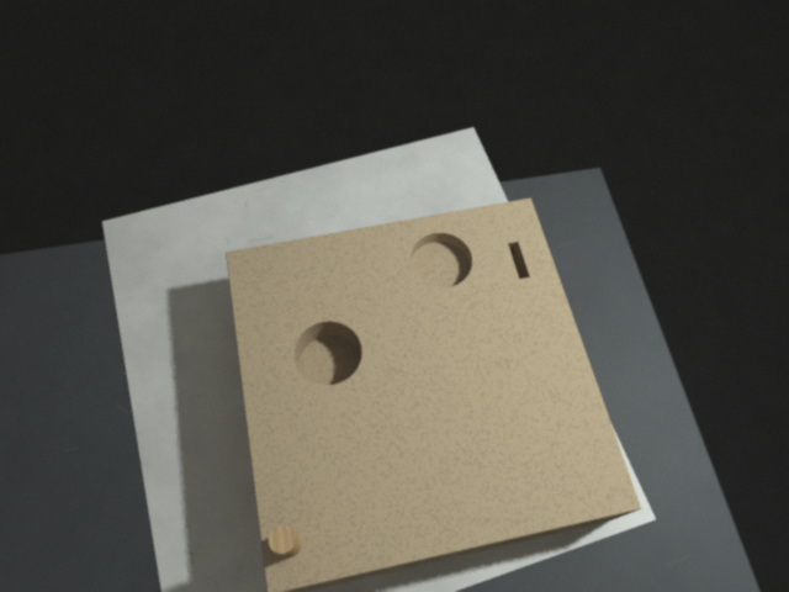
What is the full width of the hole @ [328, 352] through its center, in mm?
42
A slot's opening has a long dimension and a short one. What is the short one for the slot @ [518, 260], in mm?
7
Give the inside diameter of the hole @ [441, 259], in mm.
41
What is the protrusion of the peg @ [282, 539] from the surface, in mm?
29
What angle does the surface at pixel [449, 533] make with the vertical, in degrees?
90
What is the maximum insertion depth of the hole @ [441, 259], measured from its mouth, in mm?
12
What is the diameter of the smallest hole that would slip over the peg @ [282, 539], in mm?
14
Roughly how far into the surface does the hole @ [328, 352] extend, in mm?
24
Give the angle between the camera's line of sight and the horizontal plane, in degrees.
65
